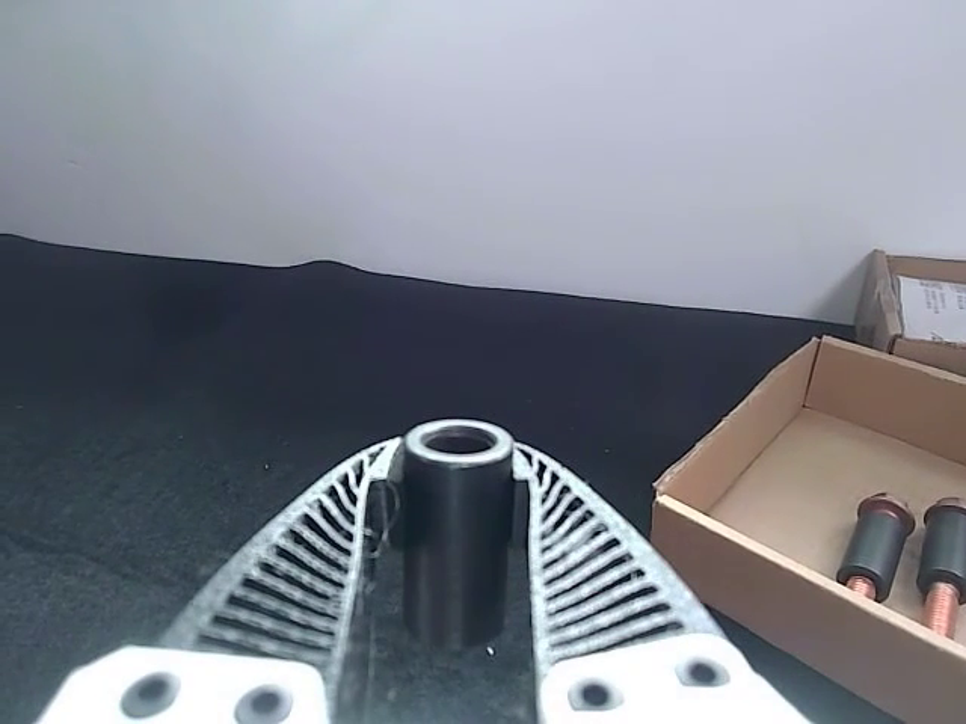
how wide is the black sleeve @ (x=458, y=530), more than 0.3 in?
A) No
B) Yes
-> B) Yes
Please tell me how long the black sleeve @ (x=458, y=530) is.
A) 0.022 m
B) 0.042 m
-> B) 0.042 m
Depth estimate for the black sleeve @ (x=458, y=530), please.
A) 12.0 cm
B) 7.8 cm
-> A) 12.0 cm
